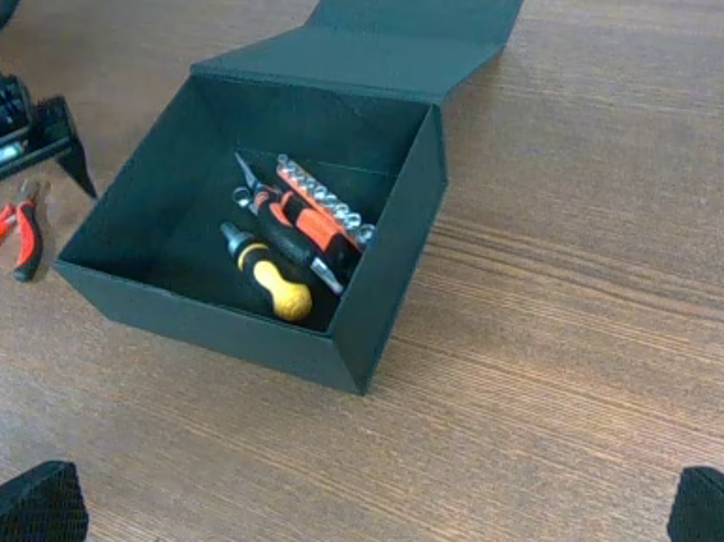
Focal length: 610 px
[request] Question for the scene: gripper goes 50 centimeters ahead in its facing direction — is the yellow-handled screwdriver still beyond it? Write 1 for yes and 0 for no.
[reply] 0
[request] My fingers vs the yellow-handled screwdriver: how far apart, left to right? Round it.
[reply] 6 centimeters to the left
